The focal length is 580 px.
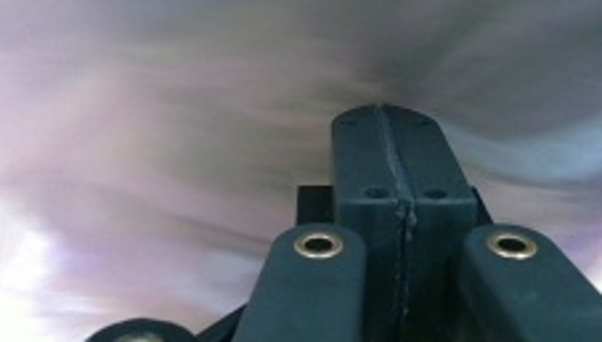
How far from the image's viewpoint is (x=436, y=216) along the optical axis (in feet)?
0.273

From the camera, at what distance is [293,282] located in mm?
69

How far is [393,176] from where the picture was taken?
3.56 inches

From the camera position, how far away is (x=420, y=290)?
0.286 feet

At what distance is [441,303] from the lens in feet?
0.288

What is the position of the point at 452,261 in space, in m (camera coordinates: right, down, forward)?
(0.022, 0.013, 0.084)

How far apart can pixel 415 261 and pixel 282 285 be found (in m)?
0.026

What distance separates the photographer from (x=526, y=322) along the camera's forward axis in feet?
0.200

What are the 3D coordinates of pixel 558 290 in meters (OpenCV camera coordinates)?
(0.030, 0.014, 0.066)

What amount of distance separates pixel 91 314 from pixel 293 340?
150mm

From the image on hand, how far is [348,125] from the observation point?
0.115m

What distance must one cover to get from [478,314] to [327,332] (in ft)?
0.072

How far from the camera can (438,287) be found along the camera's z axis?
8.7 cm

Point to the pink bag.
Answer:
(303, 30)
